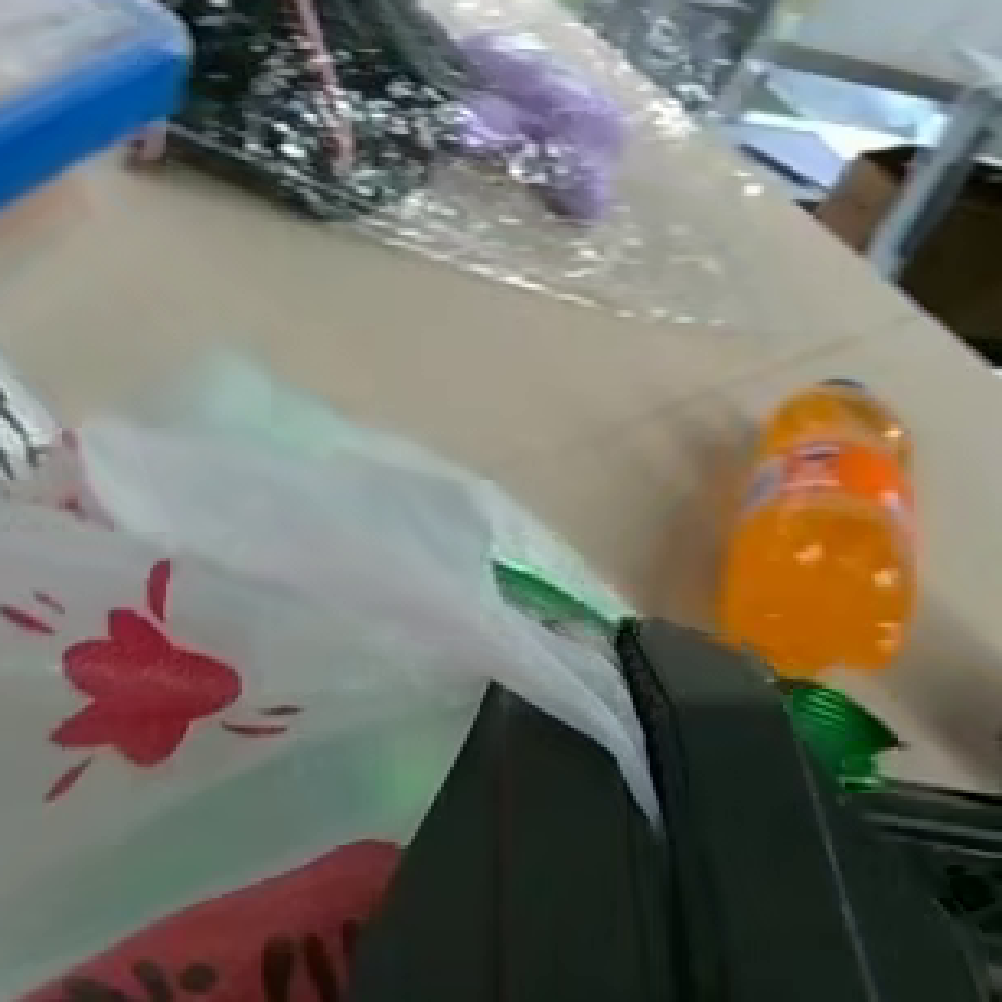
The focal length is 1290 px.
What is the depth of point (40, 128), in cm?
33.1
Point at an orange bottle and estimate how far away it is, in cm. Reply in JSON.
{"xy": [817, 585], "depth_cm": 38.4}
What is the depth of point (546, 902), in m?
0.07
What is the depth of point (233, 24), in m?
0.45
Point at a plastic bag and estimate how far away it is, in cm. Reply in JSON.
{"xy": [455, 79], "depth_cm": 52.4}
